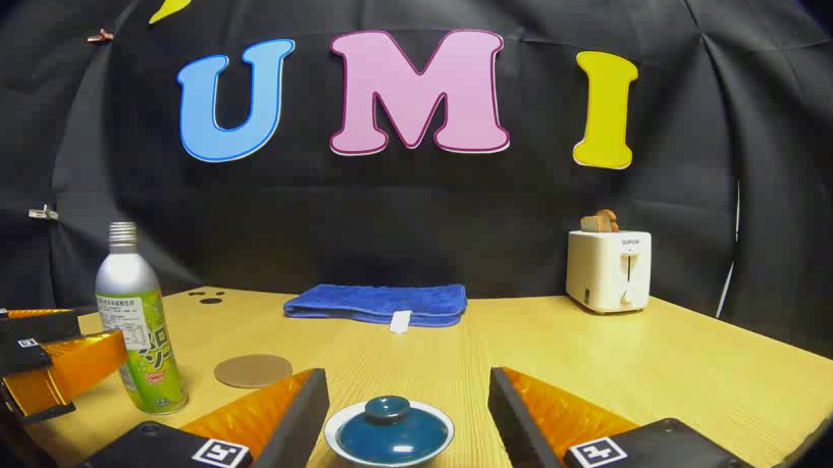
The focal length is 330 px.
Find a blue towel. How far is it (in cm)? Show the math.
Position in the image: (359, 303)
Endpoints: (283, 305), (465, 305)
Span in pixels = 465 − 283 = 182 px
Physical span ≈ 36.7 cm
Distance from the camera = focal length × physical span ÷ span in pixels = 330 × 36.7 ÷ 182 = 66.5 cm
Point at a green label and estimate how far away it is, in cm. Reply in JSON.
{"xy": [133, 310], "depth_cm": 17.6}
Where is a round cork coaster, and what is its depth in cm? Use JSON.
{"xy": [250, 371], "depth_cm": 33.8}
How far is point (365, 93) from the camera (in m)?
0.638
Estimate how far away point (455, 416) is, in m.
0.262
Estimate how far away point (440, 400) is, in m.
0.299
